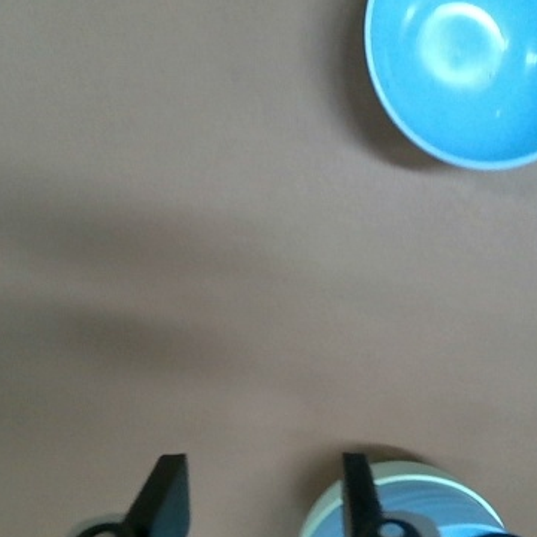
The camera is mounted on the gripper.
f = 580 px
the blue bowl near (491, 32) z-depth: 33cm
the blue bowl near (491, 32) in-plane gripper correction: right by 12cm; up by 18cm
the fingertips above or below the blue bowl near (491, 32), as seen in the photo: below
